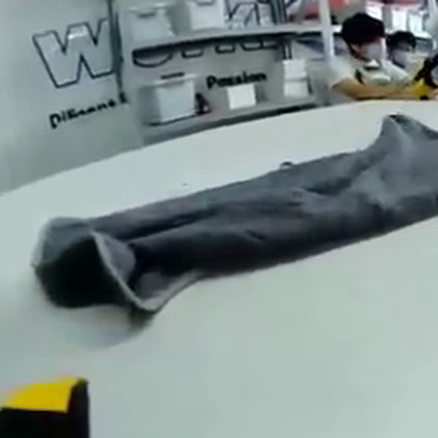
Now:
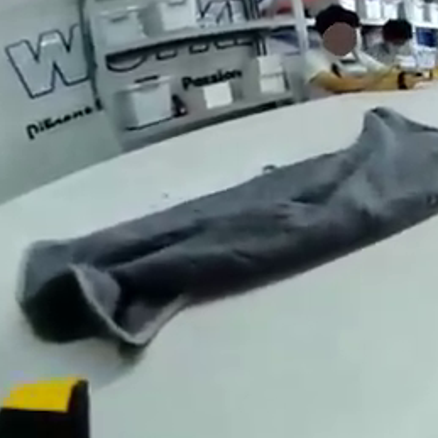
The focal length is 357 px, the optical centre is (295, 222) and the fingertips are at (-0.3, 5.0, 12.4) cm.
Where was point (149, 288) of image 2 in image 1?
[164, 259]
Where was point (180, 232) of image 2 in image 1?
[196, 214]
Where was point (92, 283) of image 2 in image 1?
[110, 250]
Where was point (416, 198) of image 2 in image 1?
[426, 196]
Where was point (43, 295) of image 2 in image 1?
[61, 261]
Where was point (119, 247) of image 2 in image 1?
[137, 224]
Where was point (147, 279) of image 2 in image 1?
[163, 252]
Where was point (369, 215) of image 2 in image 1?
[380, 209]
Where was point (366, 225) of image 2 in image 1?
[376, 218]
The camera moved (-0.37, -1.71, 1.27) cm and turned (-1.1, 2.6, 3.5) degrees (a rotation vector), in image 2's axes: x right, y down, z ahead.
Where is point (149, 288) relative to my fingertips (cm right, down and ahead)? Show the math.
In image 1: (164, 259)
Lens distortion: large, but it has little effect on this depth
Without the rotation = (164, 259) rotated by (1.1, -2.6, -3.5) degrees = (148, 261)
Parallax in y = 261 - 288 = -27 px
Pixels from centre = 261 - 222 = 39 px
Depth = (focal length · move down - pixels from centre · move ahead) / parallax = (357 · (-1.71) - 39 · 1.27) / (-27) = (-610.47 - 49.53) / (-27) = -660 / (-27) = 24.4 cm
Right of the camera ≈ -10.8 cm
Down from the camera ≈ 4.9 cm
Offset = (right, down, depth) - fingertips = (-10.8, 4.9, 24.4) - (-0.3, 5.0, 12.4) = (-10.5, -0.1, 12.0) cm
Would closing now pinch that exact spot? no
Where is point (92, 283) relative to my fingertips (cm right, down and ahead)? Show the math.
In image 1: (110, 250)
Lens distortion: too large to triangulate
Depth ≈ 20.7 cm
Right of the camera ≈ -13.5 cm
Down from the camera ≈ 4.1 cm
Offset = (right, down, depth) - fingertips = (-13.5, 4.1, 20.7) - (-0.3, 5.0, 12.4) = (-13.2, -0.9, 8.3) cm
Would closing now pinch that exact spot? no
